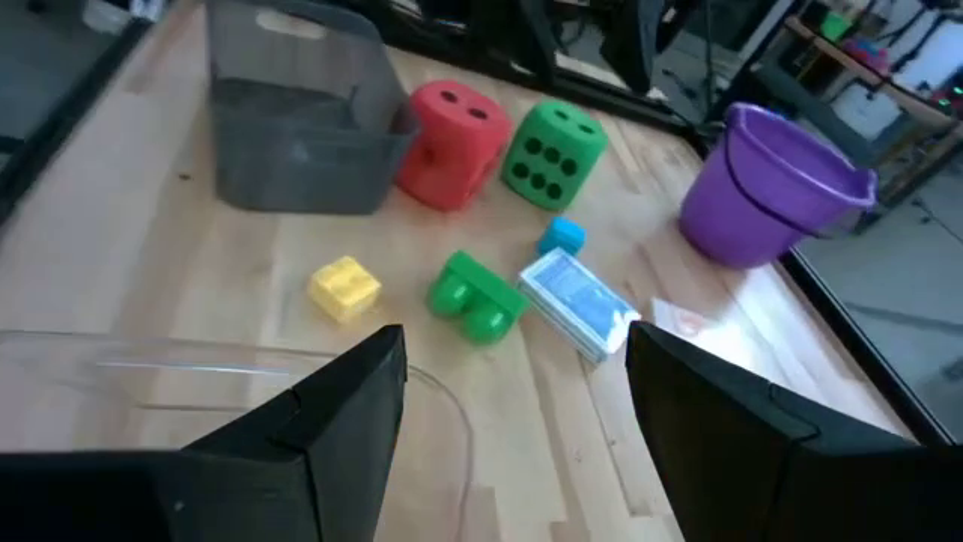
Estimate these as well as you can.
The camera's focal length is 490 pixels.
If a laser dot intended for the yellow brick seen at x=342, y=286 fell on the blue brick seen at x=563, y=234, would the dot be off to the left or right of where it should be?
Right.
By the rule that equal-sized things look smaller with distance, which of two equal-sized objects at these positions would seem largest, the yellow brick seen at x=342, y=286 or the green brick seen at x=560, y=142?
The yellow brick.
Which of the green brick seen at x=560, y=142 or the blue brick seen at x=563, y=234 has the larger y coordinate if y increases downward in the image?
The blue brick.
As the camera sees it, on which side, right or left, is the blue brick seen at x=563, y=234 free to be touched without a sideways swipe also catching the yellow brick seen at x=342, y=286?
Right.
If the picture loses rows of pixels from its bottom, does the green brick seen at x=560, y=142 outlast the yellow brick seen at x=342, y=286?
Yes.
